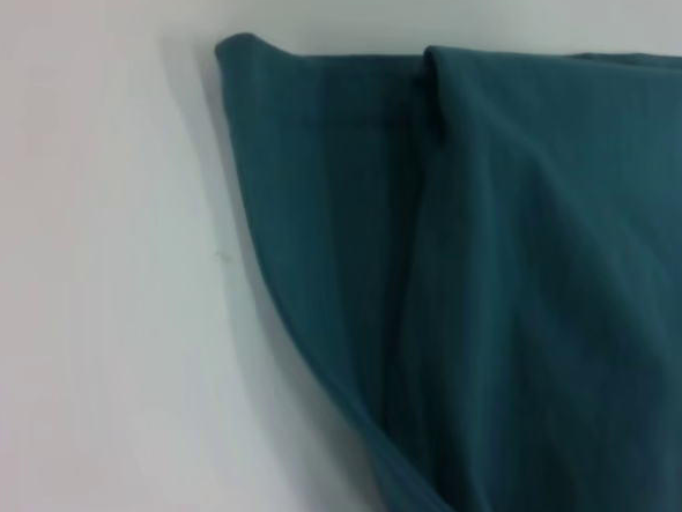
Q: Range to the spot at (468, 403)?
A: Estimated at 19.0 centimeters.
Q: please estimate depth for the spot at (397, 180)
A: About 22.0 centimeters from the camera.
Q: What's the z-distance of the spot at (653, 203) from the camera?
A: Its depth is about 24.7 centimeters.
